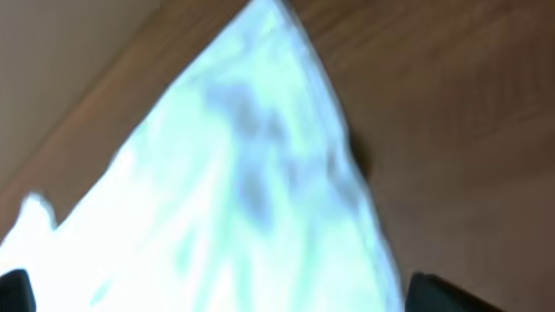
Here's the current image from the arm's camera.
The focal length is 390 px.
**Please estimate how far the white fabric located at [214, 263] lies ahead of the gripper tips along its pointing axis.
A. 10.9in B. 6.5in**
B

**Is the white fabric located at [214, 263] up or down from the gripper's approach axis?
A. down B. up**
A

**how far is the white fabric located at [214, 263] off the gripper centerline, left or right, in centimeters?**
1.2cm to the left

